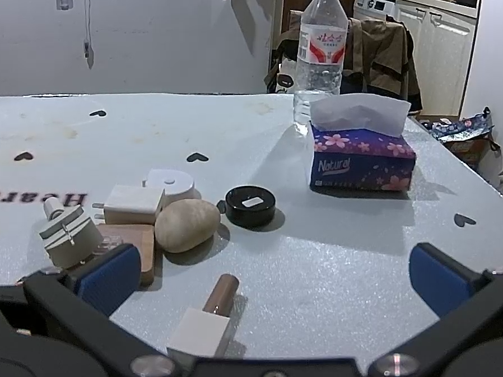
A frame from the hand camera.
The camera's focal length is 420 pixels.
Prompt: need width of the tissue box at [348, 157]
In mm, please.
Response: 68 mm

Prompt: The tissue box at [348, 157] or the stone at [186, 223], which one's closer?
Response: The stone

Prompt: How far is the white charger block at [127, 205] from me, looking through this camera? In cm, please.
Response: 35.5 cm

